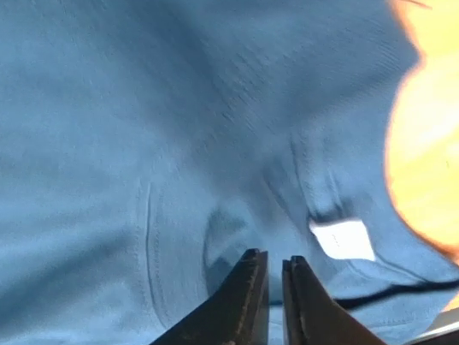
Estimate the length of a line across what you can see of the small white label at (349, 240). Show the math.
Physical size ≈ 1.9 cm
Opposite edges: (319, 243), (369, 239)
Size in pixels = sqrt((369 - 319)^2 + (243 - 239)^2) = 50 px
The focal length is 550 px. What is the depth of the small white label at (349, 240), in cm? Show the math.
Depth = focal length * physical size / size in pixels = 550 * 1.9 / 50 = 20.9 cm
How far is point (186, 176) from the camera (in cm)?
15.8
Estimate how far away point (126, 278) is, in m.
0.20
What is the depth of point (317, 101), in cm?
14.0
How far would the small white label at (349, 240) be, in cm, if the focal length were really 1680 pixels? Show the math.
Depth = focal length * physical size / size in pixels = 1680 * 1.9 / 50 = 63.8 cm
